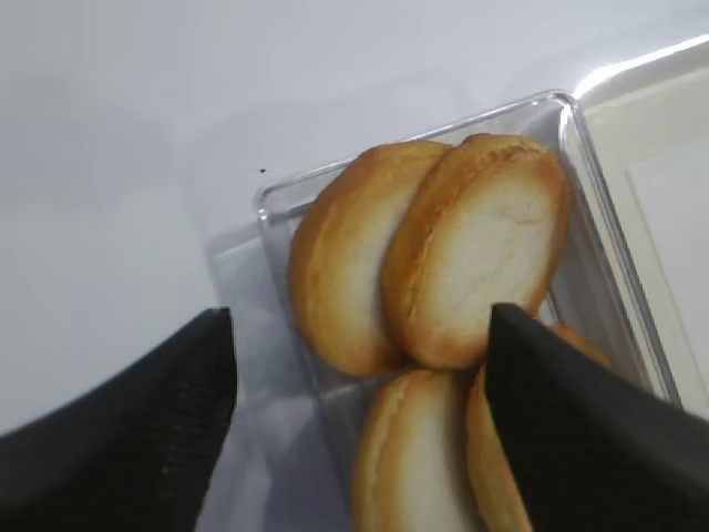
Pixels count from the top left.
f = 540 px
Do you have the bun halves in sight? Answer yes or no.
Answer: yes
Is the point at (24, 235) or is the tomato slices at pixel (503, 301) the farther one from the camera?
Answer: I'd need a view that shows the tomato slices, and this one doesn't.
